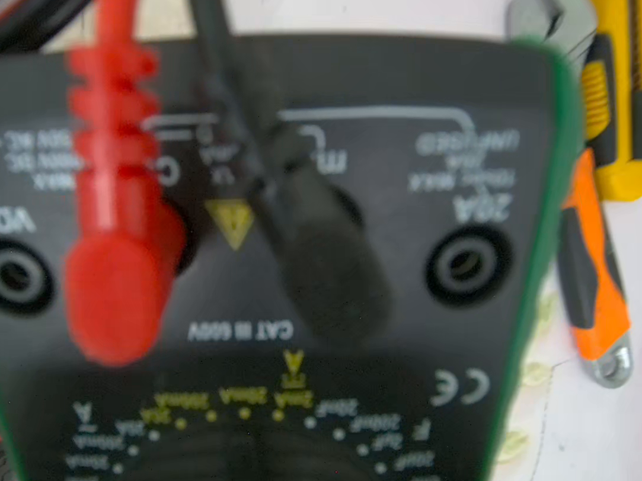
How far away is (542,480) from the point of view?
25.0cm

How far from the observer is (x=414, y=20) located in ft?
0.72

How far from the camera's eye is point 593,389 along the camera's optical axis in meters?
0.26

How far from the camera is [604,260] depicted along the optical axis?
0.781 feet

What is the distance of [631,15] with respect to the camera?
0.762 feet

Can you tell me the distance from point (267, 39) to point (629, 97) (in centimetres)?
24.6

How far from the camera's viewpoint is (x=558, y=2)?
22.8 cm

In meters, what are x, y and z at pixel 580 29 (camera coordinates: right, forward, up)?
(0.127, 0.229, 0.098)

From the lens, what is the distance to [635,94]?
231 millimetres

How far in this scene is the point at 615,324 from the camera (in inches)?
9.53

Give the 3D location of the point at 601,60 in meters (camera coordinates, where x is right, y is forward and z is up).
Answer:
(0.137, 0.230, 0.084)

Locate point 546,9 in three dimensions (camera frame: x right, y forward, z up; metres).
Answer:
(0.111, 0.229, 0.109)

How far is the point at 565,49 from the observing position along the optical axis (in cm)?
22.7
